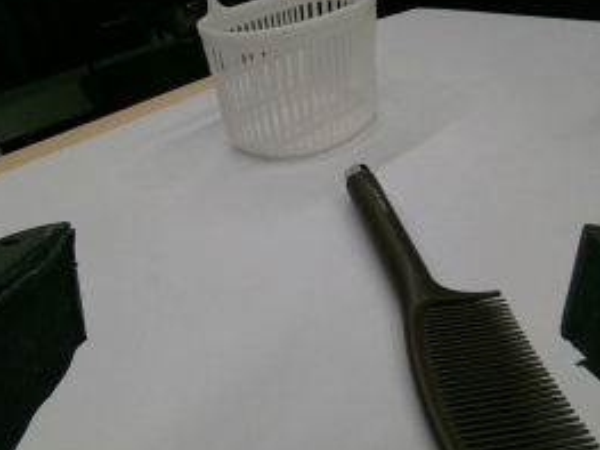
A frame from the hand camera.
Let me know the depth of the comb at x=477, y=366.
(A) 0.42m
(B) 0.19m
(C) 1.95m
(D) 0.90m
B
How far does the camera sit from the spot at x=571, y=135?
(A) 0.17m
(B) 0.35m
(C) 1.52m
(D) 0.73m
B
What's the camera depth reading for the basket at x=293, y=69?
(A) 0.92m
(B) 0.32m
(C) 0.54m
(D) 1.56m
B
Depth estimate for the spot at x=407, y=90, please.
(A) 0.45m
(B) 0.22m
A
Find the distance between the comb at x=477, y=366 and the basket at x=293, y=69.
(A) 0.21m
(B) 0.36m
A
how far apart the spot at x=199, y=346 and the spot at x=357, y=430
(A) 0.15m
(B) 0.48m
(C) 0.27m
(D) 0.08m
D
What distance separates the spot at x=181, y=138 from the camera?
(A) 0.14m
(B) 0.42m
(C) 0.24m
B
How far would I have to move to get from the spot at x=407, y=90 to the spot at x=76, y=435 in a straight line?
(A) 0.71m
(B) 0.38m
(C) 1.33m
B
